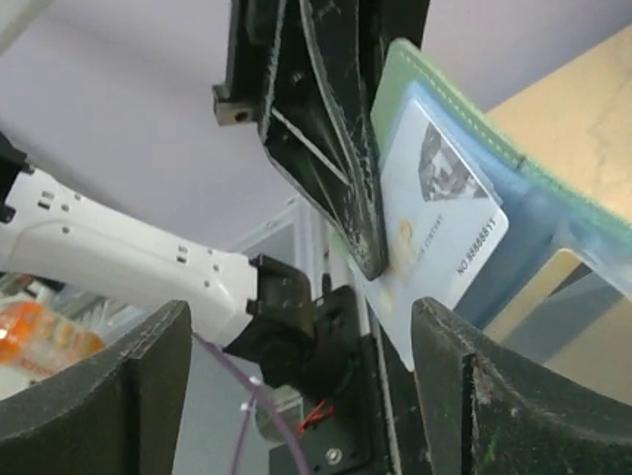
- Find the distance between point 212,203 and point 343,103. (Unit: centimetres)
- 60.6 centimetres.
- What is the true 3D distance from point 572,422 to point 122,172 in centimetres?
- 73.7 centimetres.
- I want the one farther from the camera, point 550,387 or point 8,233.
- Point 8,233.
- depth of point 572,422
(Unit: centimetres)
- 7.0 centimetres.
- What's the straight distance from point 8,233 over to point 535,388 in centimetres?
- 37.2 centimetres.
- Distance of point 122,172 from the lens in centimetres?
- 74.3 centimetres.
